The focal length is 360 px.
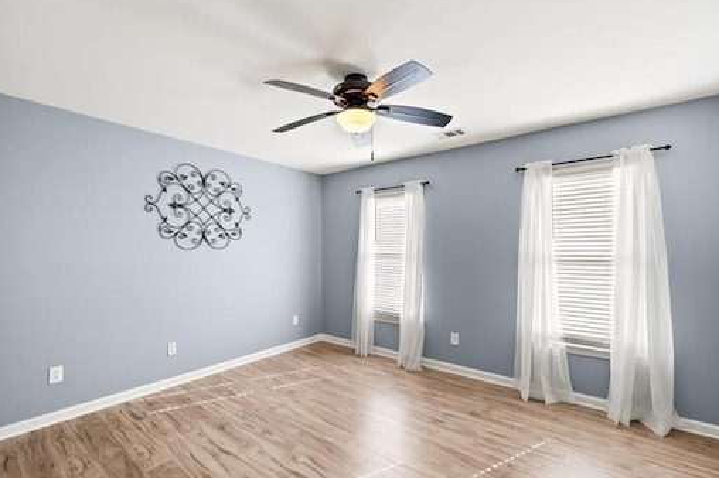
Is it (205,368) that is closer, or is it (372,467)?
(372,467)

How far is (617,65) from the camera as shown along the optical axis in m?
2.43

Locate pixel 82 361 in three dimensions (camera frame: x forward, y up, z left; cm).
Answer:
(304, -106, 240)

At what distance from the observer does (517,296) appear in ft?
12.2

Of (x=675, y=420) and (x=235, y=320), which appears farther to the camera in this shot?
(x=235, y=320)

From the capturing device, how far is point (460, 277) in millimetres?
4194

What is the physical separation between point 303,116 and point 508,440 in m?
3.11

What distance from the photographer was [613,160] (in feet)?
10.6

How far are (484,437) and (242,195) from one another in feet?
11.8

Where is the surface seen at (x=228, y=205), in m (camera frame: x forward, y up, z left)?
(4.31, 0.39, 1.57)

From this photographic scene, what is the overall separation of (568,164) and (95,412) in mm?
4802

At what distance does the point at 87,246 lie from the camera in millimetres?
3122

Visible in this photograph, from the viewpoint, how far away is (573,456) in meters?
2.53

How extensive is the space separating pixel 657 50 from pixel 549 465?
2685 mm

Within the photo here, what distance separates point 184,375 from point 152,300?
2.94 feet

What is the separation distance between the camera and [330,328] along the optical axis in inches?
216

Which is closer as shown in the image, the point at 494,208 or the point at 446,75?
the point at 446,75

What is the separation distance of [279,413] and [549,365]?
255 centimetres

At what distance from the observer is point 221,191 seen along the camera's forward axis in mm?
4218

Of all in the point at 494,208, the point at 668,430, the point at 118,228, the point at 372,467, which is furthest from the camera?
the point at 494,208

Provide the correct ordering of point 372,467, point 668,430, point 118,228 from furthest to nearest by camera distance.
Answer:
point 118,228 → point 668,430 → point 372,467

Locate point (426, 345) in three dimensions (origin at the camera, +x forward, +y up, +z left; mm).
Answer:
(4435, -1315, -817)

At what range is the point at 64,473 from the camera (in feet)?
7.21
